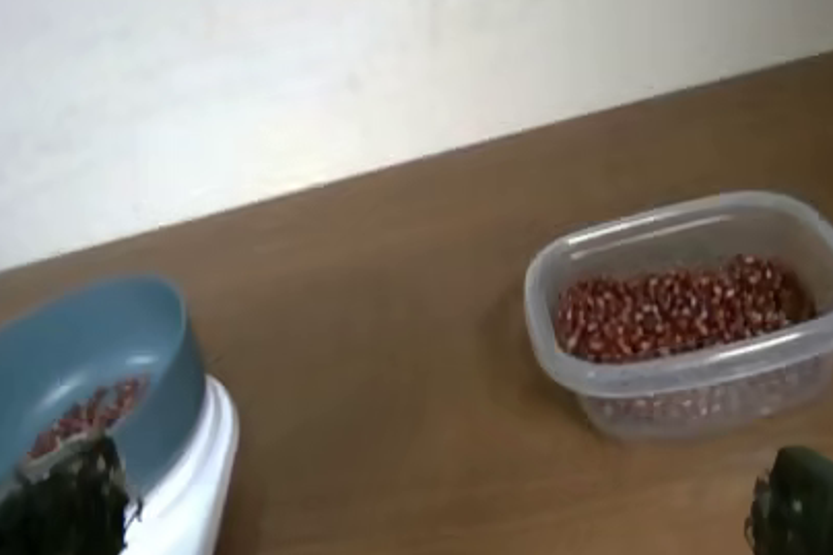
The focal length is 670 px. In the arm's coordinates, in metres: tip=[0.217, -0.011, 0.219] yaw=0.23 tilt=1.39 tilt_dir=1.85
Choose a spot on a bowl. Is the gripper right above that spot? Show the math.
Bowl: pixel (5, 384)
Where the gripper would land: below the image
Gap right in the image ~ -0.335 m
Gap up in the image ~ 0.227 m
Image right, in the arm's axes = (cos(yaw), sin(yaw)) = (cos(0.23), sin(0.23)) = (0.974, 0.228)
Image up, in the arm's axes = (-sin(yaw), cos(yaw)) = (-0.228, 0.974)
Move = gap right * image right + gap up * image up = -0.335 * (0.974, 0.228) + 0.227 * (-0.228, 0.974) = (-0.378, 0.145) m
New position = tip + move = (0.217, -0.011) + (-0.378, 0.145) = (-0.161, 0.134) m
Length of the move = sqrt((-0.378)**2 + 0.145**2) = 0.405 m
Lined up (within 0.02 m)? 0.405 >= 0.02, so no
